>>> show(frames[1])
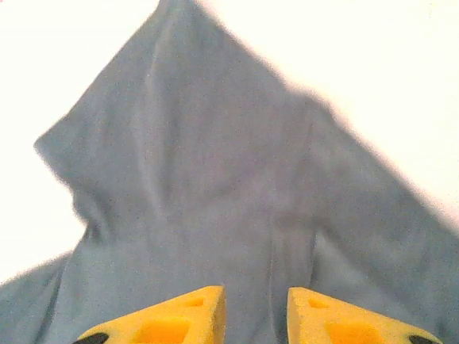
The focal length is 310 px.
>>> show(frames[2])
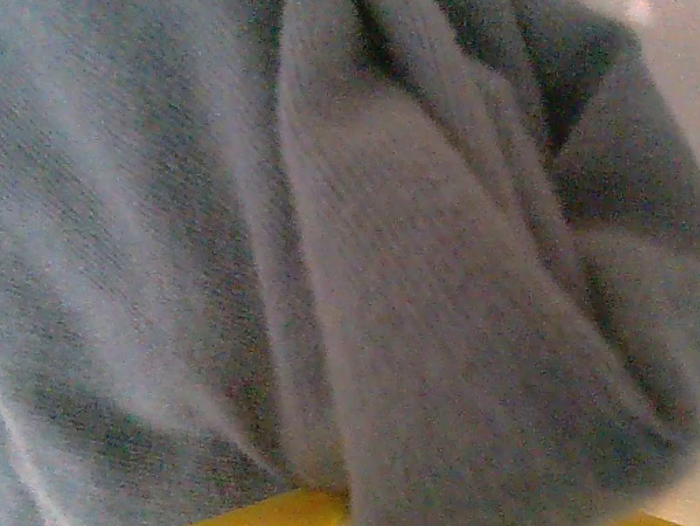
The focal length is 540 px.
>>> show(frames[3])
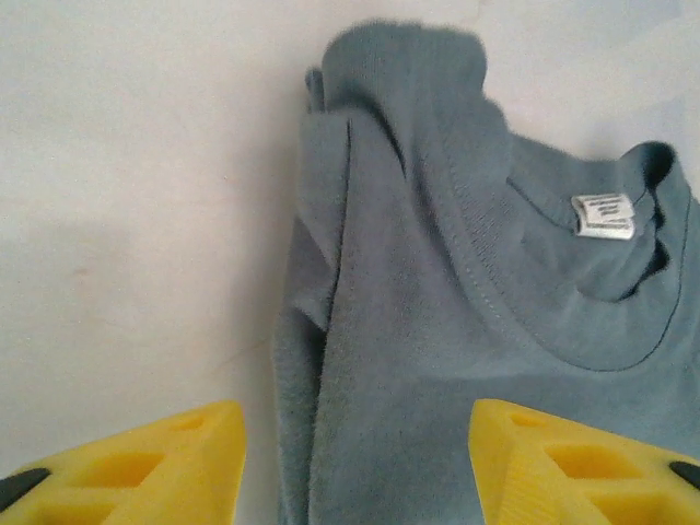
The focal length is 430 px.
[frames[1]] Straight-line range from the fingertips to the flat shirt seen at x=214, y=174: 16.8cm.
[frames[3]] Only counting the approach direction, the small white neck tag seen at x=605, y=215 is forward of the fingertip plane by 8.5cm.
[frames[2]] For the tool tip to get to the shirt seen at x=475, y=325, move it 0.4cm to the right, 4.4cm up and 1.5cm back.
